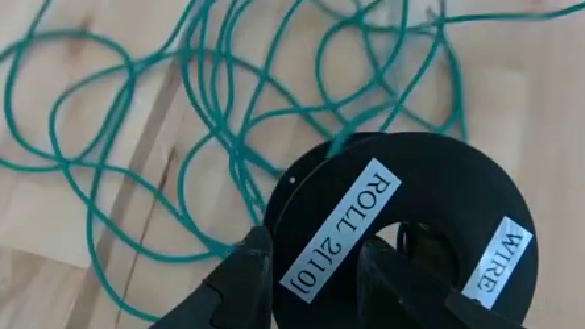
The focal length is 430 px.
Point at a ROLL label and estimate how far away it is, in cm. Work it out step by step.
Location: (328, 248)
Opposite edges: (294, 292), (387, 169)
Apparent size = sqrt((387 - 294)^2 + (292 - 169)^2) = 154 px
Physical size: about 3.7 cm
Depth = focal length * physical size / apparent size = 430 * 3.7 / 154 = 10.3 cm
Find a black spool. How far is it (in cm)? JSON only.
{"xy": [457, 194], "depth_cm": 10.7}
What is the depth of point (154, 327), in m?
0.061
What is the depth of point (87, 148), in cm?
19.9
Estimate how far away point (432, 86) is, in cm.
21.2
